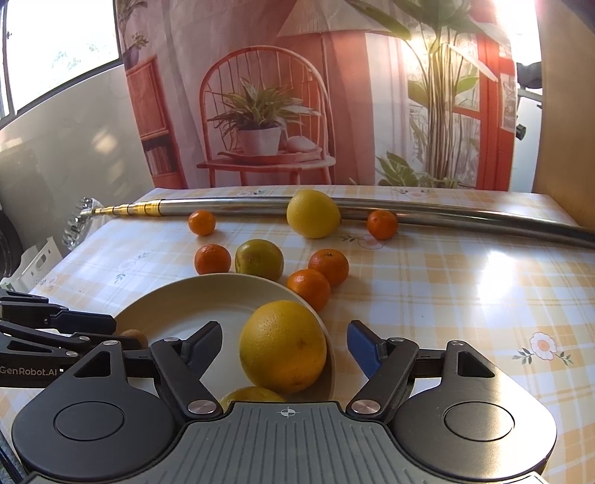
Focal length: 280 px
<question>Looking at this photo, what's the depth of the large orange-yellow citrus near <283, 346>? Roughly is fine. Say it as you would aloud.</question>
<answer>one hundred twenty-six millimetres</answer>
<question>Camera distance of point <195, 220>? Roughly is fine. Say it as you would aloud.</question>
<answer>three hundred fifty-eight millimetres</answer>
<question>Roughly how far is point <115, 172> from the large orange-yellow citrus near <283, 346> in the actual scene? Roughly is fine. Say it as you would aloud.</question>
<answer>one thousand three hundred forty-three millimetres</answer>
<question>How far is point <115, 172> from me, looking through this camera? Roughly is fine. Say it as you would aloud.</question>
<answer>one thousand ninety-seven millimetres</answer>
